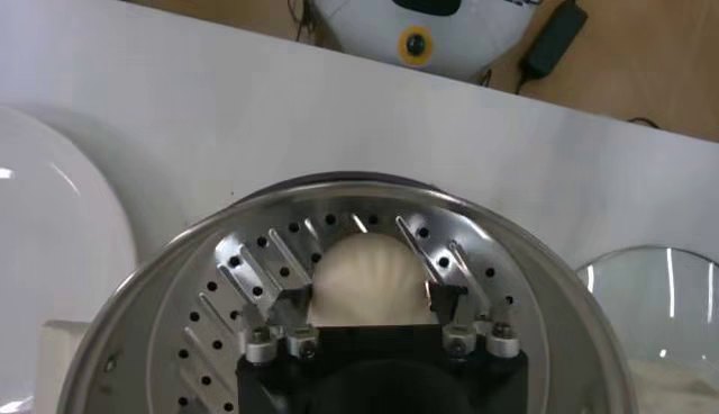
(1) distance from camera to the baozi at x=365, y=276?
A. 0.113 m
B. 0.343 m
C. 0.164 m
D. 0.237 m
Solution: D
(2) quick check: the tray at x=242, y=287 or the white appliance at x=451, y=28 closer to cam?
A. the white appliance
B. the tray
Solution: B
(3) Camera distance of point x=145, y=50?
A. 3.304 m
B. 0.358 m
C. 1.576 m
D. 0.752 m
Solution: B
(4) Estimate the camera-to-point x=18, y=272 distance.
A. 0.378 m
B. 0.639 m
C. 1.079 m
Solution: A
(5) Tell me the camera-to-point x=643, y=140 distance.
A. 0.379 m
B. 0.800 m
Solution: A
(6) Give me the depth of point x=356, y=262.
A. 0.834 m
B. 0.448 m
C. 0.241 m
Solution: C
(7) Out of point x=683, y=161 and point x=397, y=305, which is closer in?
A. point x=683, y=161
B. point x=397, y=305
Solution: B
